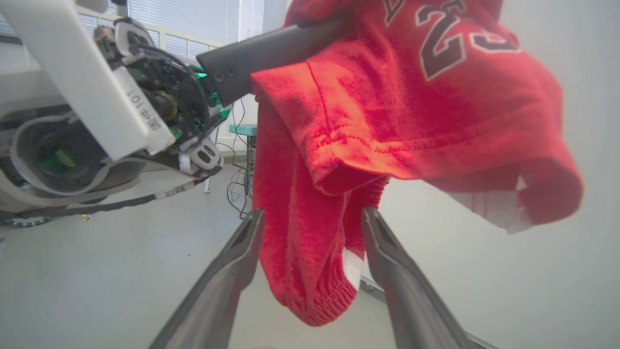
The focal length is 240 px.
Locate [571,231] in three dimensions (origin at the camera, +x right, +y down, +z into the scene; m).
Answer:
(0.571, 0.081, 0.497)

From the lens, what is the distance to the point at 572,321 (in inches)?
20.19

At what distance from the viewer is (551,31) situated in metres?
0.462

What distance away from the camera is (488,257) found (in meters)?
0.604

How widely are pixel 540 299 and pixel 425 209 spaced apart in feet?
1.097

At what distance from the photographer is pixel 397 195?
73.0cm

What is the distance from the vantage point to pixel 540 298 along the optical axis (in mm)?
549

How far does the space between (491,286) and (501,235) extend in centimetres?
14.1

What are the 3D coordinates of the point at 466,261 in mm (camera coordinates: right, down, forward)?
(422, 183, 639)

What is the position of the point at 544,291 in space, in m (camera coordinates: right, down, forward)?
(0.554, 0.230, 0.541)

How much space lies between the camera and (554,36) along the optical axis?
1.512 ft

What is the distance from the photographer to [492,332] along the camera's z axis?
622mm

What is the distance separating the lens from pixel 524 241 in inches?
21.77

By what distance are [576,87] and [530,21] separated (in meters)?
0.171

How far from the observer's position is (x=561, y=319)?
1.726 ft
